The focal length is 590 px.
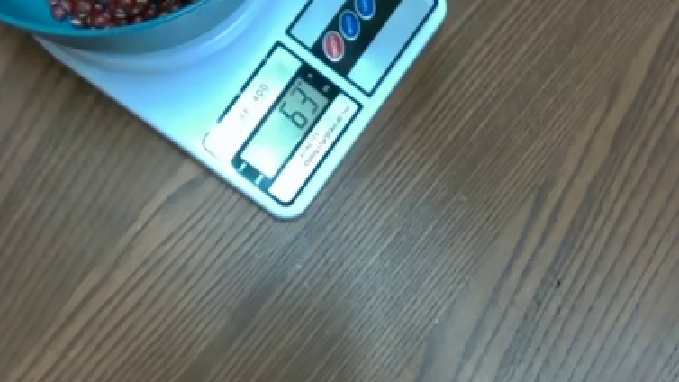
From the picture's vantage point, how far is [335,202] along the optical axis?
0.319m

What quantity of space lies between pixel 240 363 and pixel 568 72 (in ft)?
0.802

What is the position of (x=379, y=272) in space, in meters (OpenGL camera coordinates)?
(0.021, -0.045, -0.315)

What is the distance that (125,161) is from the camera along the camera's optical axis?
12.45 inches

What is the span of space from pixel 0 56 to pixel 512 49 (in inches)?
11.08

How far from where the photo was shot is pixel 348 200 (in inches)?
12.60

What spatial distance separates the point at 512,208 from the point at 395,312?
0.287 ft

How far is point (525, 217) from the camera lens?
1.064ft

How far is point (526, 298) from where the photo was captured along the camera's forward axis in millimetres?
317

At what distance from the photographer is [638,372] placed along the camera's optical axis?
12.40 inches

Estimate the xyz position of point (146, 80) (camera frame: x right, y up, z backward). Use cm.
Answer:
(-9.6, 5.5, -29.9)

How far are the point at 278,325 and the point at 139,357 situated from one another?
0.243ft

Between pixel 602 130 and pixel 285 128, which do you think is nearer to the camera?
pixel 285 128

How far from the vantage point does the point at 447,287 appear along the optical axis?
0.316 meters

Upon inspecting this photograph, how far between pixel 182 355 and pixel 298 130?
13.2 cm

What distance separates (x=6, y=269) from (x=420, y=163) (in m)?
0.228

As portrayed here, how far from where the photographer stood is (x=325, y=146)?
308 millimetres

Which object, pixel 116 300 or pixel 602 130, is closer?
pixel 116 300

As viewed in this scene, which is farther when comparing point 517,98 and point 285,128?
point 517,98

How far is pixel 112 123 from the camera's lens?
319 mm

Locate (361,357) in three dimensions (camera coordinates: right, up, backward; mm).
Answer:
(12, -89, -307)
